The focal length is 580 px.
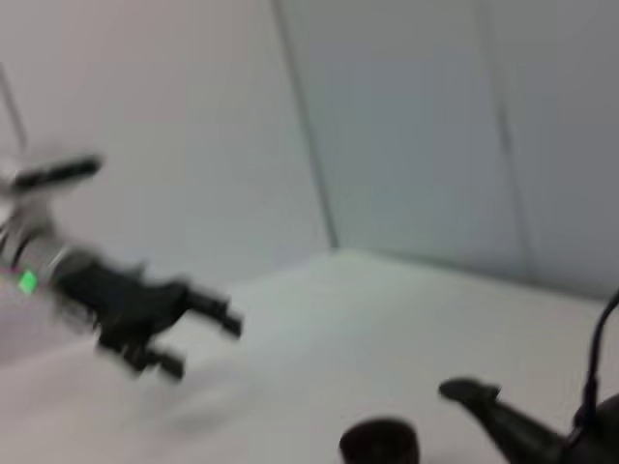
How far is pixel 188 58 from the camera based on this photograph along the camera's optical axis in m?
0.946

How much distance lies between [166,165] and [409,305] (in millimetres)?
452

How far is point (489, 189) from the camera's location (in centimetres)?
74.2

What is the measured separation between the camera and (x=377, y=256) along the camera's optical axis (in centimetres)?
100.2

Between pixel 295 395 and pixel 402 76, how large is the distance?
460mm

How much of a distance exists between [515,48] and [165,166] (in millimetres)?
553

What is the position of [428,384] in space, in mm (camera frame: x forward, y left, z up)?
(551, -106, -142)

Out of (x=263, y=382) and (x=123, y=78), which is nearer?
(x=263, y=382)

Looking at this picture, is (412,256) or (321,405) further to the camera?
(412,256)

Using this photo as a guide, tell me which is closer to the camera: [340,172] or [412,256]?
[412,256]

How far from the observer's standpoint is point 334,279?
37.61 inches

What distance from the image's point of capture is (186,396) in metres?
0.637

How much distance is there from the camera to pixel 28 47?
826 millimetres

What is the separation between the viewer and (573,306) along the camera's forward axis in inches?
25.79

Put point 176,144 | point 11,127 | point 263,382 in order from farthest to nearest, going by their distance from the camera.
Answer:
point 176,144 > point 11,127 > point 263,382

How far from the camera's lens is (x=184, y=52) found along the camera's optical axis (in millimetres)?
941

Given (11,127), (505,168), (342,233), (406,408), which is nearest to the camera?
(406,408)

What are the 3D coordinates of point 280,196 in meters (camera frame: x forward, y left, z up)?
(1.052, 0.063, 0.066)

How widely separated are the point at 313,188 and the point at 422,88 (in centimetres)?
35.5

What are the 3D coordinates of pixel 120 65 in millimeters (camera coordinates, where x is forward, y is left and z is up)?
(892, 295, 254)

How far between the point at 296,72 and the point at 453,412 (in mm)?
697

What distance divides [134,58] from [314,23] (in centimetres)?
28.4

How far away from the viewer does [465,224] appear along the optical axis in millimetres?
798
